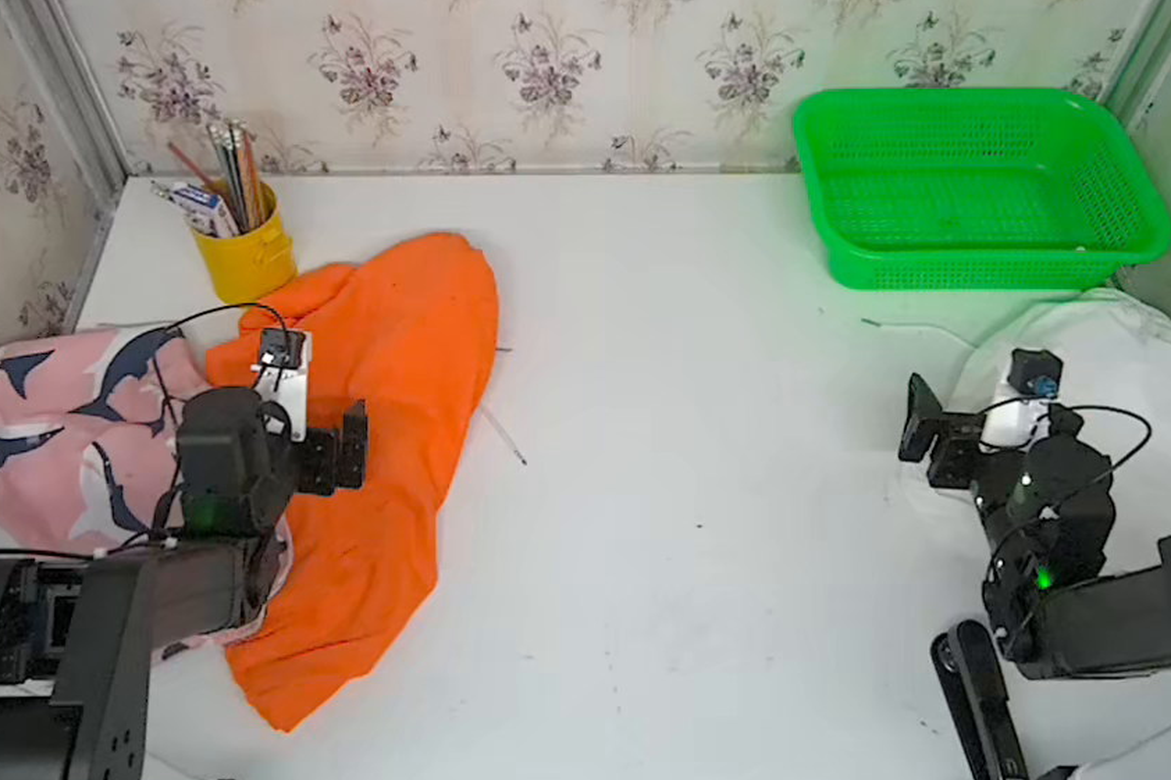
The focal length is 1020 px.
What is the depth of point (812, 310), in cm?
110.9
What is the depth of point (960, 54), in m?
1.168
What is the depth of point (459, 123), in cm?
122.3
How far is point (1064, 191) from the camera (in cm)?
120.3
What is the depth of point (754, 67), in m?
1.177
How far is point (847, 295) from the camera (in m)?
1.131
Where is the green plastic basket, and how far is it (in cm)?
(913, 191), 122.7 cm
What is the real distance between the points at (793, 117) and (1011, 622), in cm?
64.3
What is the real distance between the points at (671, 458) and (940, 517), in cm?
25.1
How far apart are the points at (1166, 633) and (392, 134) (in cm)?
93.2
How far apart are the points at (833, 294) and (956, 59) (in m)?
0.311
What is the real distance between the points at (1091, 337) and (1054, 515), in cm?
39.3
